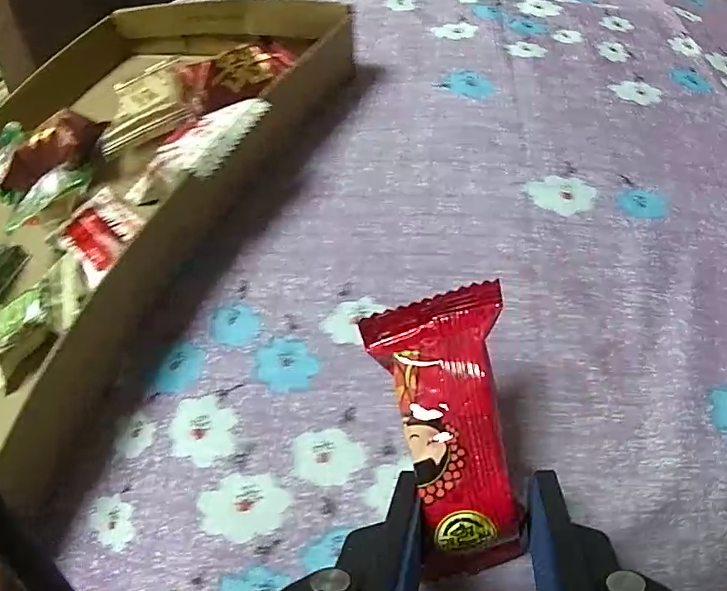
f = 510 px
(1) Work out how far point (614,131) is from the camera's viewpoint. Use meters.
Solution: 0.201
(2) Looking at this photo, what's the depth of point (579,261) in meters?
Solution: 0.163
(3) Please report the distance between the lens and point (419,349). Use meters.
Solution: 0.112
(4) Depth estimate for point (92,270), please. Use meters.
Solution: 0.180
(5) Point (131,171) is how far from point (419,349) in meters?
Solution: 0.188
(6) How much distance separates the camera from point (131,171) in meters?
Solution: 0.228
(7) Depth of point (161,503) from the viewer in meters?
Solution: 0.138
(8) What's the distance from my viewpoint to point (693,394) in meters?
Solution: 0.128
